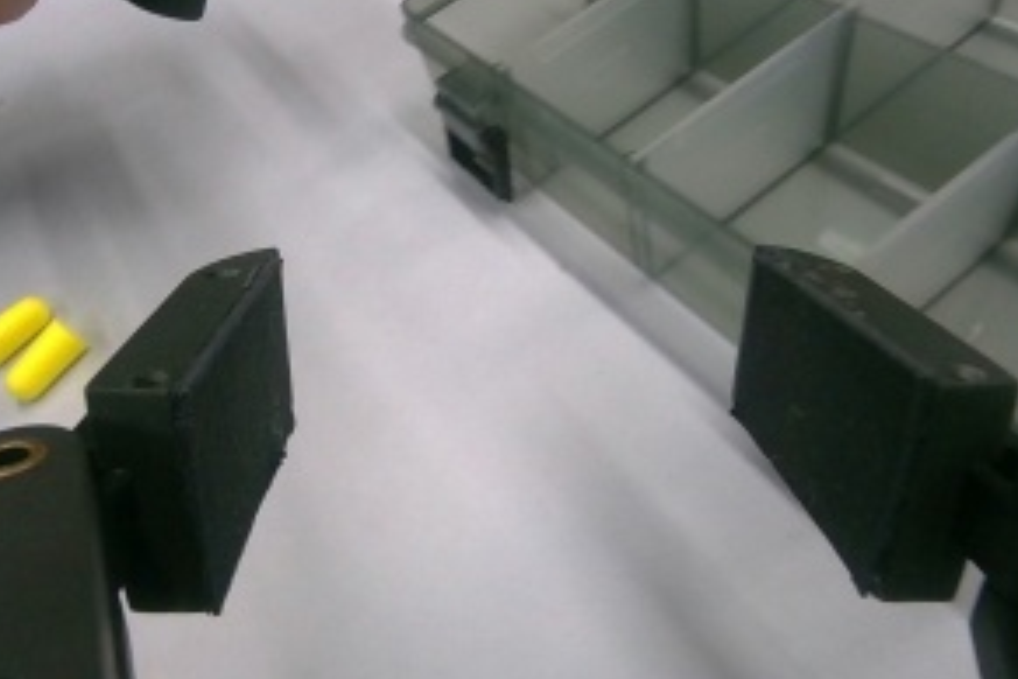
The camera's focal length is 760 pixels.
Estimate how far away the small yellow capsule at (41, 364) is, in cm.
21.0
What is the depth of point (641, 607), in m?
0.148
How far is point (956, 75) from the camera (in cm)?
15.6
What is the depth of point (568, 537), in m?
0.160
